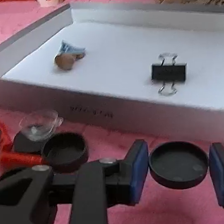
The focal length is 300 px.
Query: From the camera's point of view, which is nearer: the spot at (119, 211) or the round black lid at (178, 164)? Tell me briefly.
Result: The closer one is the round black lid at (178, 164).
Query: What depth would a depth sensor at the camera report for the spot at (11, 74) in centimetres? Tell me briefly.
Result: I'd say 34.6 centimetres.
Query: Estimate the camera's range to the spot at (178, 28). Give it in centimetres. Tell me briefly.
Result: Around 39.9 centimetres.
